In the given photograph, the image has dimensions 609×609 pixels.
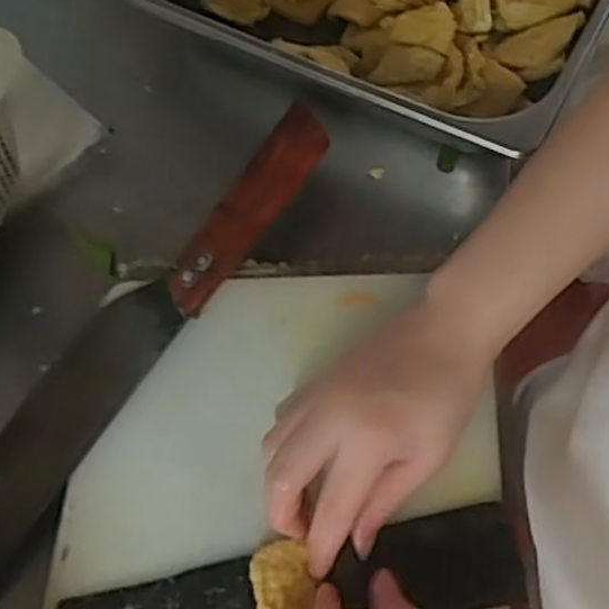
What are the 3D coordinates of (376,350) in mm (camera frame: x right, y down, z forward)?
(37, 21, 403)

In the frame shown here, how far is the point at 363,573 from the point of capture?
0.406 metres

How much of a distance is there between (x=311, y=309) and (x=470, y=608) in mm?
172

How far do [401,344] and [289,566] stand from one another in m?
0.115

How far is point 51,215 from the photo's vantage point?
1.752ft

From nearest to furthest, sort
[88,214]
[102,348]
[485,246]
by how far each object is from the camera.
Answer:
[485,246]
[102,348]
[88,214]

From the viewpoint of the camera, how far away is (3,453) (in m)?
0.462

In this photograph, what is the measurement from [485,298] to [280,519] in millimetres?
138

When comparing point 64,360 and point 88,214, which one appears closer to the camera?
point 64,360

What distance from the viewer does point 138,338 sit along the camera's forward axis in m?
0.469

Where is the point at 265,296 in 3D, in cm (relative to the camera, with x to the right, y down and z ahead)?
(-2.0, -0.7, 47.6)

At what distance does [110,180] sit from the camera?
1.773ft

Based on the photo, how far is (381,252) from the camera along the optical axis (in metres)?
0.494

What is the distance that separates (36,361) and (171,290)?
3.59 inches

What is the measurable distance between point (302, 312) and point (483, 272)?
11.5 centimetres

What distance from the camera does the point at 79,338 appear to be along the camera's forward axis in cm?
48.3

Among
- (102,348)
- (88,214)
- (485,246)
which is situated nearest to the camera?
(485,246)

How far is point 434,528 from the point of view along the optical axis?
0.415 metres

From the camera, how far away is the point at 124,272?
1.667 feet

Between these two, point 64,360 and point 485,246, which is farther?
point 64,360

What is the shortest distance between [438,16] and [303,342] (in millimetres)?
235

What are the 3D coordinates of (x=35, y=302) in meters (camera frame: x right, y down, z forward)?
(-0.152, -0.005, 0.516)
